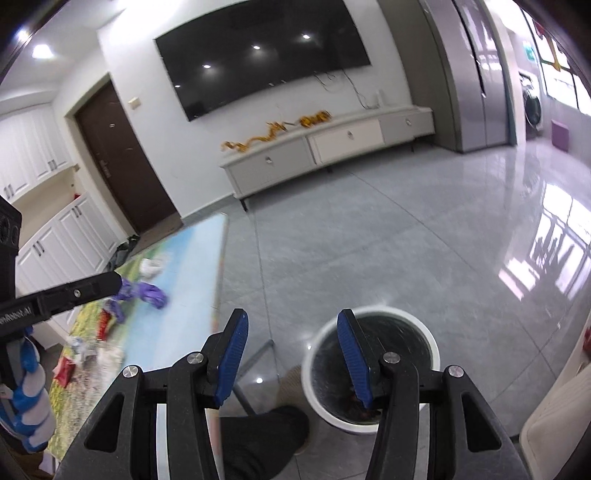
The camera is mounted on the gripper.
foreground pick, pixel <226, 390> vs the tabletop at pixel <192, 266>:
pixel <226, 390>
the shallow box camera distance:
not in frame
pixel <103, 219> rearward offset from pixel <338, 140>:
0.53 meters
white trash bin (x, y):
<403, 335>
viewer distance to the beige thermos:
beige thermos not found
